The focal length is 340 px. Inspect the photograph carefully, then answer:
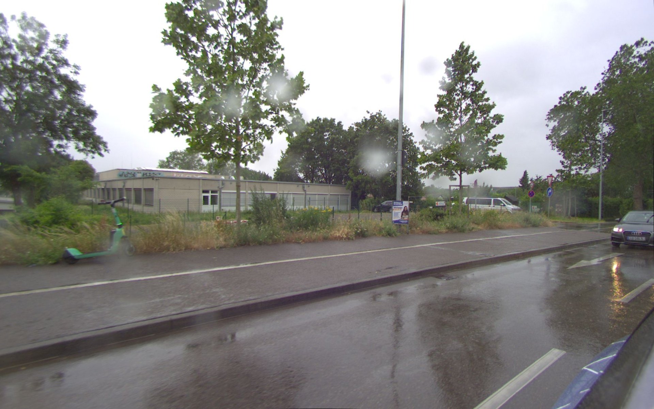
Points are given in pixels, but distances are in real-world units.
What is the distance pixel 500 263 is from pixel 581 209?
121 feet

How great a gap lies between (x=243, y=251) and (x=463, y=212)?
44.5ft

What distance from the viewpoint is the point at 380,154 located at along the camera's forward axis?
51.5 m

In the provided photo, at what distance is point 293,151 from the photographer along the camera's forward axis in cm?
6510

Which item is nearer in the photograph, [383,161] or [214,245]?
[214,245]

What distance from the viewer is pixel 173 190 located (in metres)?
37.2

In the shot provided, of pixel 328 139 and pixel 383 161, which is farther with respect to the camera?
pixel 328 139

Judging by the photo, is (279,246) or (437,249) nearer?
(279,246)

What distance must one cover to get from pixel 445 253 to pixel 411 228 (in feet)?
15.4

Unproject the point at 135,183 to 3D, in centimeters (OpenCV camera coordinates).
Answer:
(-2318, -206, 4190)

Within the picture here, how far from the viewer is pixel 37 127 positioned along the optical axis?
89.8 feet

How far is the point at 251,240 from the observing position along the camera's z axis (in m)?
9.35

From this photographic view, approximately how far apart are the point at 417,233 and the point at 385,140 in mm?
40089

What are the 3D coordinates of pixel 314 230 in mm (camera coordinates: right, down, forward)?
(-255, 919, 10765)

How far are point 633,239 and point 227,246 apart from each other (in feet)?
47.4

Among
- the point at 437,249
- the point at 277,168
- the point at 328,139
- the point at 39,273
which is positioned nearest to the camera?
the point at 39,273

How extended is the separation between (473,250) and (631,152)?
120 feet

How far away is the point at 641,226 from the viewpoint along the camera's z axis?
40.5ft

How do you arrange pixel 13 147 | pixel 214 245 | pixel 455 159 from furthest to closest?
pixel 13 147 > pixel 455 159 > pixel 214 245

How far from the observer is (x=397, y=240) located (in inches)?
431

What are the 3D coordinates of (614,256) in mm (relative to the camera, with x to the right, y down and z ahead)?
(8658, 1582, 10010)

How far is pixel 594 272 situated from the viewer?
7.56 meters

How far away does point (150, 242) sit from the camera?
7730 millimetres
